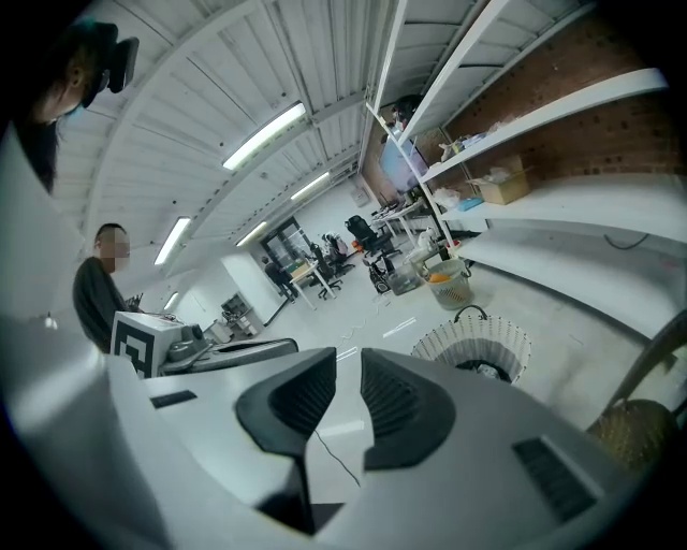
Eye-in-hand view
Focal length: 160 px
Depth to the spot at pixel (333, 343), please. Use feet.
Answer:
5.9ft
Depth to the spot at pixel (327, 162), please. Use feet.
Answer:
13.1ft
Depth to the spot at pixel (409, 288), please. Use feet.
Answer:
6.0ft
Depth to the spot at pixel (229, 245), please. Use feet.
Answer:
14.7ft
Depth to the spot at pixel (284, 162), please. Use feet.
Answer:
9.5ft
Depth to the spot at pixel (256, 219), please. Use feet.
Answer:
14.4ft
